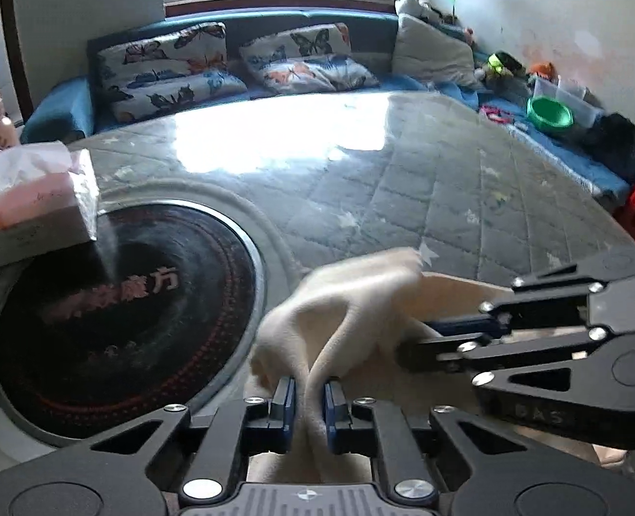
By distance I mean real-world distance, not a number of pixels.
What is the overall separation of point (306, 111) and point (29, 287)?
1.365 ft

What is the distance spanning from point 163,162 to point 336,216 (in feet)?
0.698

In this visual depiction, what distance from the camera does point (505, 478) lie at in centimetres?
5.7

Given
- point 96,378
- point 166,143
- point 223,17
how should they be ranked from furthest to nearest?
1. point 223,17
2. point 166,143
3. point 96,378

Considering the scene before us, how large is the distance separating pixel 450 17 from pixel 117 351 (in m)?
2.930

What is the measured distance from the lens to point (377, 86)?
171.8 cm

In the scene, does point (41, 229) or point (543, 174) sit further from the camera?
point (543, 174)

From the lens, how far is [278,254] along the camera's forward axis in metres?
0.277

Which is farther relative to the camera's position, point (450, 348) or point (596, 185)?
point (596, 185)

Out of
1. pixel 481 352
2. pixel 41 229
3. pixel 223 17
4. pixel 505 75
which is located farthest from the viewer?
pixel 505 75

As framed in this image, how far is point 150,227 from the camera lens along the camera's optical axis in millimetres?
297

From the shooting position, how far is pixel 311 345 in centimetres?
16.0

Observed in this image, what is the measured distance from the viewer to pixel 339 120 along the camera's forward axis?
0.482 metres

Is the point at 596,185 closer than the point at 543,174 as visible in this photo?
No

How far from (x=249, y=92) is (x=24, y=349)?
1.546 metres

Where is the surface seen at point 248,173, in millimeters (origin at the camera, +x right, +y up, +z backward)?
(-70, 87, -363)

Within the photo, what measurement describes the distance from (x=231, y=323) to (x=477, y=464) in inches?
7.52

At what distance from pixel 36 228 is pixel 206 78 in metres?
1.447

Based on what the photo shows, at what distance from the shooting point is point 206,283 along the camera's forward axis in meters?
0.255

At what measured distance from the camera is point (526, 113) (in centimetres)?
168.6

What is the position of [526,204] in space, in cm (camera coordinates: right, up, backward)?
(24.3, 6.8, -37.4)

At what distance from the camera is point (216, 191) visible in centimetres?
33.6

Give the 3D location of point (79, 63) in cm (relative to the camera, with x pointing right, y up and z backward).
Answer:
(-114.3, 99.8, -132.2)
